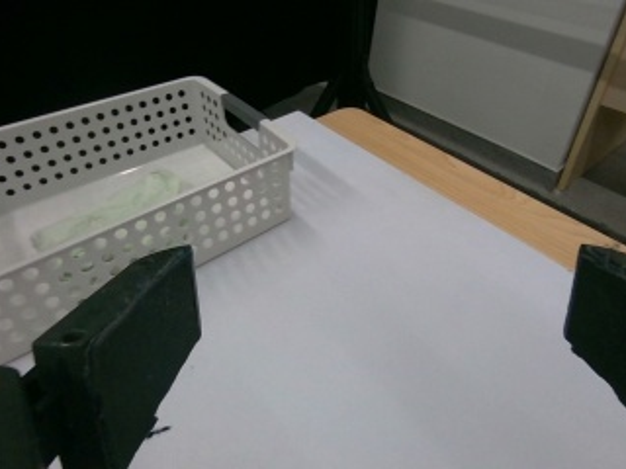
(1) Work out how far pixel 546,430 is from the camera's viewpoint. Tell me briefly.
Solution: Pixel 546,430 lies at roughly 25.7 centimeters from the camera.
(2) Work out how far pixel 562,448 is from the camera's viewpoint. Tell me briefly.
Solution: Pixel 562,448 lies at roughly 24.9 centimeters from the camera.
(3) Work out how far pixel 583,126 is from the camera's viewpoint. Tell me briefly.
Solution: Pixel 583,126 lies at roughly 123.6 centimeters from the camera.
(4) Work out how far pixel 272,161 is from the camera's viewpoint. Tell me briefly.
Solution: Pixel 272,161 lies at roughly 36.1 centimeters from the camera.
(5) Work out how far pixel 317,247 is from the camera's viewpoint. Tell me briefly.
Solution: Pixel 317,247 lies at roughly 39.5 centimeters from the camera.
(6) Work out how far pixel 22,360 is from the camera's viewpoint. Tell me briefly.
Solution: Pixel 22,360 lies at roughly 32.4 centimeters from the camera.
